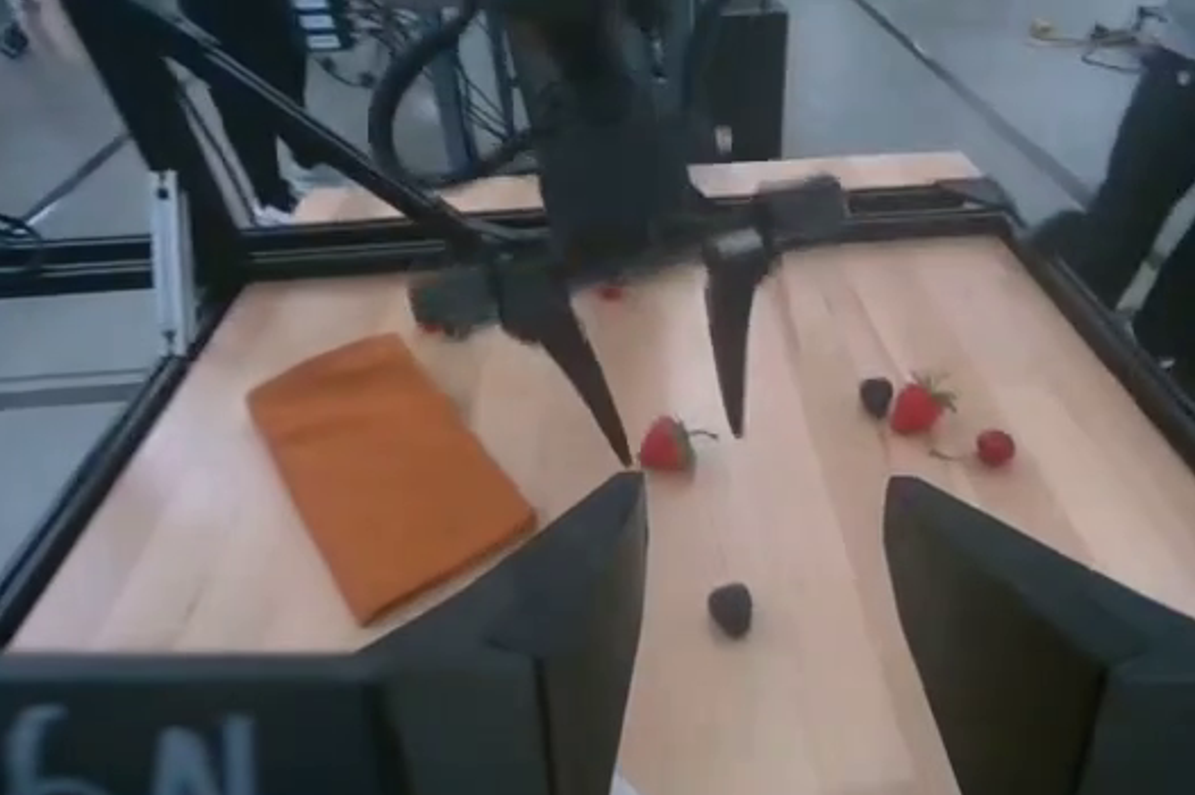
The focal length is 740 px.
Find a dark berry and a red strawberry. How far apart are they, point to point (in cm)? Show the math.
Dark berry: at (873, 391), depth ~ 52.2 cm
Red strawberry: at (918, 405), depth ~ 50.1 cm
Difference across the image ~ 2.8 cm
Depth difference = 52.2 - 50.1 = 2.1 cm
Distance = sqrt(difference across the image**2 + depth difference**2) = sqrt(2.8**2 + 2.1**2) = 3.5 cm
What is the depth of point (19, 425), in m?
1.675
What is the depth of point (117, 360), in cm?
186.0
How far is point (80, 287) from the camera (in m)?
0.661
